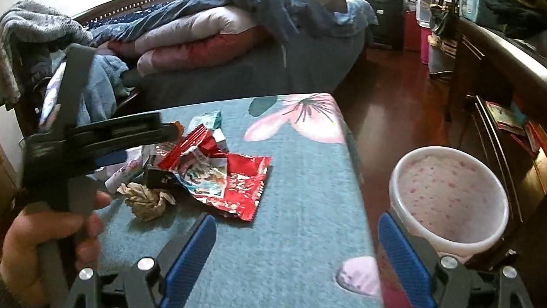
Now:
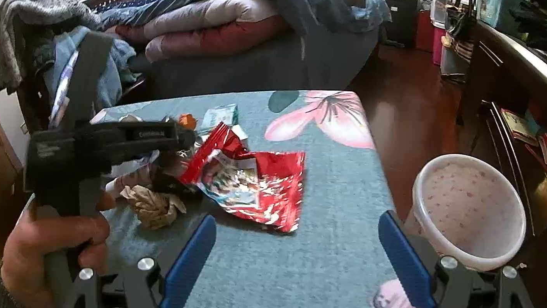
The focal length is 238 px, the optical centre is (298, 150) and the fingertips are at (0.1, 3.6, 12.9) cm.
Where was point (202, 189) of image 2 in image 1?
[178, 178]
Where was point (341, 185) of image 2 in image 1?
[310, 176]
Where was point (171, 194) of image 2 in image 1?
[163, 189]
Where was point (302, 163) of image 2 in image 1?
[268, 160]
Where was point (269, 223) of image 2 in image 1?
[231, 211]
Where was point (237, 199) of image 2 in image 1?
[205, 190]
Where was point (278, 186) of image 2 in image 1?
[243, 182]
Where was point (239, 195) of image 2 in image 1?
[208, 186]
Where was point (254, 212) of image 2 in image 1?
[219, 201]
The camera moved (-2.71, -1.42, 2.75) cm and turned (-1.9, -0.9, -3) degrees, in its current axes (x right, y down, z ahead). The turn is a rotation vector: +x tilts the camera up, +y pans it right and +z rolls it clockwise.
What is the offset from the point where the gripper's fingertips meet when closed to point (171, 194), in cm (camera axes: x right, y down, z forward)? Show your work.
In image 1: (163, 189)
Lens distortion: significant, but it mostly cancels in the depth
Corrected for the turn = (163, 189) rotated by (1.9, 0.9, 3) degrees = (167, 174)
Parallax in y = 174 − 194 = -20 px
Pixels from centre = 174 − 150 = 24 px
Depth = (focal length × move down − pixels from centre × move ahead) / parallax = (238 × (-1.42) − 24 × 2.75) / (-20) = (-337.96 − 66) / (-20) = -403.96 / (-20) = 20.2 cm
Right of the camera ≈ -12.1 cm
Down from the camera ≈ 4.2 cm
From the fingertips = (right, down, depth) − fingertips = (-12.1, 4.2, 20.2) − (0.1, 3.6, 12.9) = (-12.2, 0.6, 7.3) cm
Between the fingers? no
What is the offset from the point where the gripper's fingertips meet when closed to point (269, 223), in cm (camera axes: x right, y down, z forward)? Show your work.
In image 1: (231, 211)
Lens distortion: too large to triangulate
Depth ≈ 19.2 cm
Right of the camera ≈ -2.5 cm
Down from the camera ≈ 6.1 cm
From the fingertips = (right, down, depth) − fingertips = (-2.5, 6.1, 19.2) − (0.1, 3.6, 12.9) = (-2.6, 2.5, 6.3) cm
Between the fingers? no
